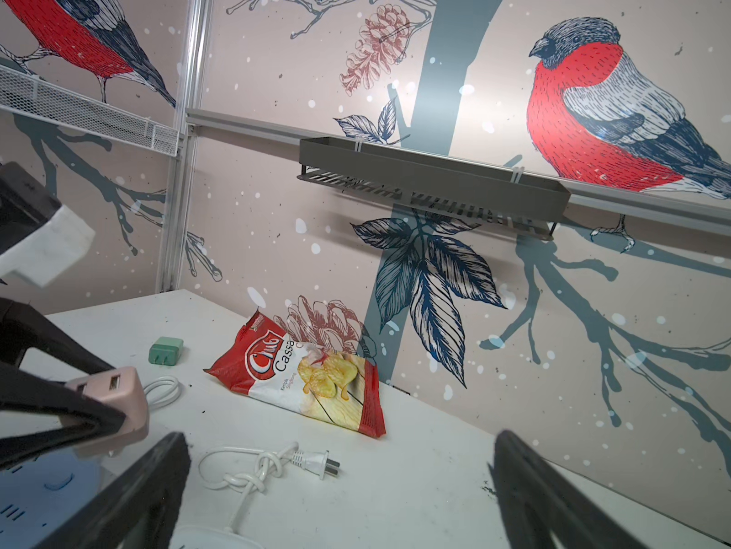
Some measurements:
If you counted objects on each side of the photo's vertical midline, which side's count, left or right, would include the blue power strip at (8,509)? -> left
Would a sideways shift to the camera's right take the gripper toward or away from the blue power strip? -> away from
